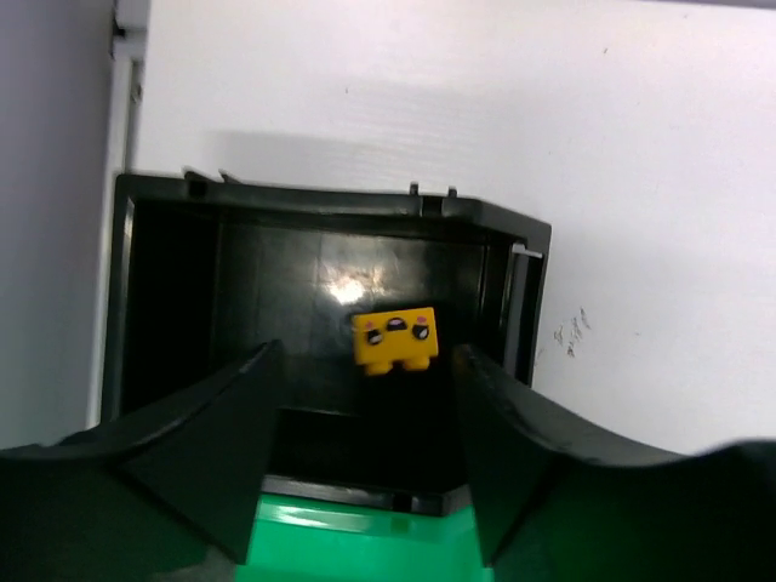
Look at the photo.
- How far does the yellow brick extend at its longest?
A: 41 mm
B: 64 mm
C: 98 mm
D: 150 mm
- A
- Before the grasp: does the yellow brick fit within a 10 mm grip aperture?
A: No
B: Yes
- A
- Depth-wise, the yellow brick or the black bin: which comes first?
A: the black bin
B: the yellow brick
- A
